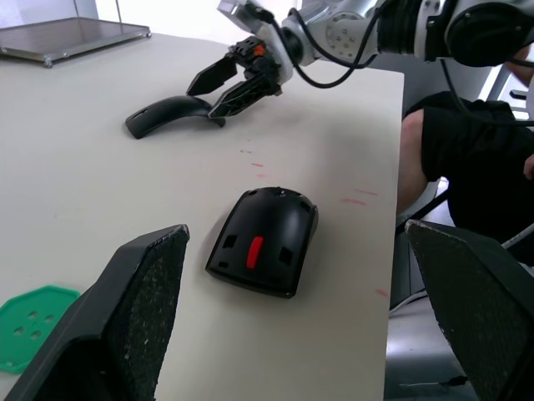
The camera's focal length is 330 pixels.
The breadth of the black mouse at (x=259, y=252) is about 5.6 cm.
In camera coordinates, the black mouse at (x=259, y=252) has a depth of 19.7 cm.
